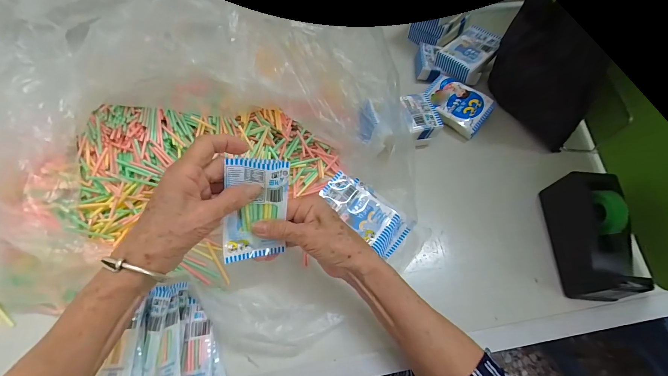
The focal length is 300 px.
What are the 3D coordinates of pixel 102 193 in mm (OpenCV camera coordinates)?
(-305, 8, 390)

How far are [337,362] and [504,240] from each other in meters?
0.275

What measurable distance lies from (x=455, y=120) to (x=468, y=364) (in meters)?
0.343

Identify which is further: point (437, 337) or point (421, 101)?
point (421, 101)

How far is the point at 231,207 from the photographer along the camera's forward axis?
26.1cm

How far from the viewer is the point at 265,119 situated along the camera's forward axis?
1.457 feet

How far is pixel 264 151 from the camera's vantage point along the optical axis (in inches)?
16.81

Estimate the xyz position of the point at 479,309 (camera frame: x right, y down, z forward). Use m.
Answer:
(0.191, 0.159, 0.387)

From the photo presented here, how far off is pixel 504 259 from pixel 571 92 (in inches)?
9.45

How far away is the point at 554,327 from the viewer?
1.234 ft

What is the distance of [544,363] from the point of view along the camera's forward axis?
91.1 centimetres

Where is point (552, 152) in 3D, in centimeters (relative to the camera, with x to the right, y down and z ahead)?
(34.8, -5.7, 47.1)

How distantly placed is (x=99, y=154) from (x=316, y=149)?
0.997 ft

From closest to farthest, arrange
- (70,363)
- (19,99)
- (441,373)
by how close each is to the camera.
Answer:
(70,363) < (441,373) < (19,99)

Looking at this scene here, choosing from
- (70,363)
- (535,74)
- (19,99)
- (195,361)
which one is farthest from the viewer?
(535,74)

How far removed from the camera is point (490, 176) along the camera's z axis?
1.567ft

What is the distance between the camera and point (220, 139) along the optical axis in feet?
0.899

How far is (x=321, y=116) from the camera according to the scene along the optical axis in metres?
0.384

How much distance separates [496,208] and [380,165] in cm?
19.7

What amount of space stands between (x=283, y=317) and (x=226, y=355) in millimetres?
77

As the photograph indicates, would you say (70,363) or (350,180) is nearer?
(70,363)

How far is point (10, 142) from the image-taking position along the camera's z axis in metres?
0.338

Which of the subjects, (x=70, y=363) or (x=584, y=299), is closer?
(x=70, y=363)
